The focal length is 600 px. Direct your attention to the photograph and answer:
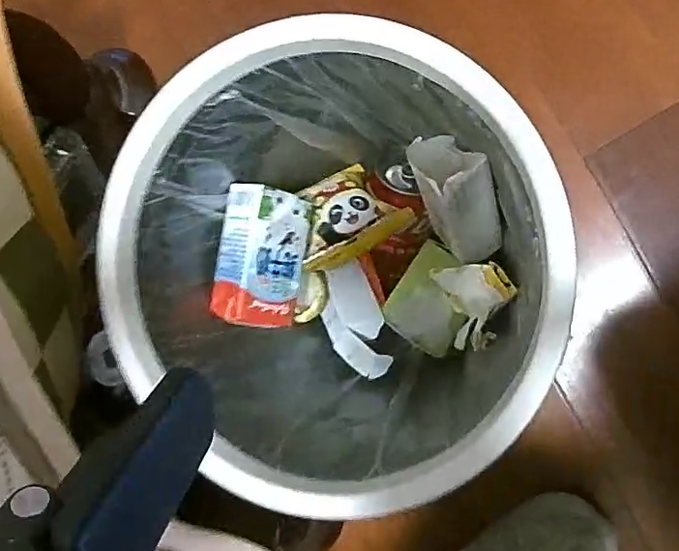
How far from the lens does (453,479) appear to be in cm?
26.3

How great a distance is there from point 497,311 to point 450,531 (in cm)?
27.2

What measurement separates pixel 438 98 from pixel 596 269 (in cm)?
28.0

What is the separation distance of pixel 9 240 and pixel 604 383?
49.9 centimetres

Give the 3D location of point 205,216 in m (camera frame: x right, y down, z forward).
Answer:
(-0.087, -0.036, 0.378)

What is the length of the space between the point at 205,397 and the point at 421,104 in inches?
9.65

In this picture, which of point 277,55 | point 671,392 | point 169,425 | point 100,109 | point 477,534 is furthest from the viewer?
point 100,109

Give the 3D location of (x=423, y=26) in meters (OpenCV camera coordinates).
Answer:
(0.075, -0.239, 0.536)

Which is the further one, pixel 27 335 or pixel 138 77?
pixel 138 77

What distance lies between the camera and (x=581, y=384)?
1.637 feet

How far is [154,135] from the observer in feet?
1.018

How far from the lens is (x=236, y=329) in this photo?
0.400m

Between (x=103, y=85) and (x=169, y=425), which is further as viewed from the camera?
(x=103, y=85)

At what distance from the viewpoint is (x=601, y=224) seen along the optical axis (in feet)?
1.606

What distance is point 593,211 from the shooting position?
49.1 centimetres

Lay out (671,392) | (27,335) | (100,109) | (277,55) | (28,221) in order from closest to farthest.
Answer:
(277,55)
(27,335)
(28,221)
(671,392)
(100,109)

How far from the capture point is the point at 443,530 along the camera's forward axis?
54.3 cm

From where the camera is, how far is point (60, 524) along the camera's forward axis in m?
0.076

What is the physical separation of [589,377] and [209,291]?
335mm

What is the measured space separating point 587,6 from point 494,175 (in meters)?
0.286

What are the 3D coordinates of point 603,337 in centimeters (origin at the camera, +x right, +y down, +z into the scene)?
(23.1, 6.0, 49.2)

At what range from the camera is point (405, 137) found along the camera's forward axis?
38.1 centimetres

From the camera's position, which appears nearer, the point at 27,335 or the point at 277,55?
the point at 277,55
